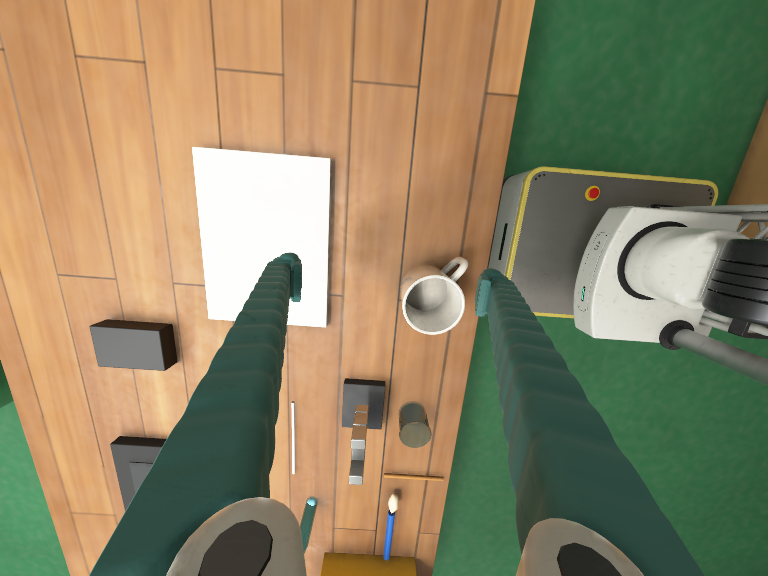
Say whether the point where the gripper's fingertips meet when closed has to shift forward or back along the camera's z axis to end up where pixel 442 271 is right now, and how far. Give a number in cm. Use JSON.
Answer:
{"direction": "forward", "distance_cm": 14.5}

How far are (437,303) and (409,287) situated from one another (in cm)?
12.0

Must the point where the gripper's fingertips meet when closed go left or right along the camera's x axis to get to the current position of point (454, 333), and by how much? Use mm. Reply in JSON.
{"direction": "right", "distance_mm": 125}

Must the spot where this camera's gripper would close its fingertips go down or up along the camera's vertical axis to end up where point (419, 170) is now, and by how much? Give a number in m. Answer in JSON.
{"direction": "up", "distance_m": 0.180}

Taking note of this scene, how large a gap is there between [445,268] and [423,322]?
0.316ft

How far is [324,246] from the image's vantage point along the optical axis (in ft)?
1.465

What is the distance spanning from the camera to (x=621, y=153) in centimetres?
112.7

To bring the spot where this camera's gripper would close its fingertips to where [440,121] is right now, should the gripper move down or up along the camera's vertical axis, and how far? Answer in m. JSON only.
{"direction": "up", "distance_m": 0.246}

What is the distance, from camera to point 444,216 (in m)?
0.449

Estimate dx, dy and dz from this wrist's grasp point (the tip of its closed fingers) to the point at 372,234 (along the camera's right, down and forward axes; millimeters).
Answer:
(-26, -83, 153)

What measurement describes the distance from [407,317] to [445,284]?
119mm

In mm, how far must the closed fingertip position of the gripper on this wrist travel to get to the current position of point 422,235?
184

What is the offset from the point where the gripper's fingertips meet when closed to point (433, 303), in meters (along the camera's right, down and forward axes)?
(0.082, 0.035, 0.179)

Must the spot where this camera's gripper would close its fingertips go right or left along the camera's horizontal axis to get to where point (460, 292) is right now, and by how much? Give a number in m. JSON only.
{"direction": "right", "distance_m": 0.102}

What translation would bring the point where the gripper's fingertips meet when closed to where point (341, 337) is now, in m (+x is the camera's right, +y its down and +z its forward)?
(-0.086, 0.100, 0.202)

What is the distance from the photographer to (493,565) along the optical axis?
176.5 centimetres

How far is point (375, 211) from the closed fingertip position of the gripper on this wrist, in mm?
187

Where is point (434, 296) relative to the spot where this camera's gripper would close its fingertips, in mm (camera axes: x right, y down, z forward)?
(83, 23, 175)

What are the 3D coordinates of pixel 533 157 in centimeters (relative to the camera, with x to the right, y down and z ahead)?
(62.6, -54.7, 113.1)

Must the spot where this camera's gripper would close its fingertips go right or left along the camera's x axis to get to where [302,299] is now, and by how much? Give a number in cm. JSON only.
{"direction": "left", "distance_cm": 14.8}
